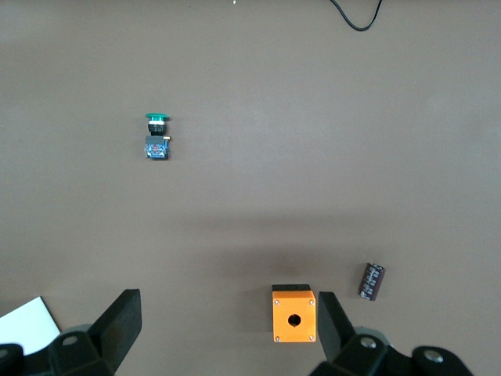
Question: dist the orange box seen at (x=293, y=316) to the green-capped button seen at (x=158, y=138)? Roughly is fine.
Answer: 0.39 metres

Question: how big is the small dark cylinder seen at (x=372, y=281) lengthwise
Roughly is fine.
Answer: 0.06 metres

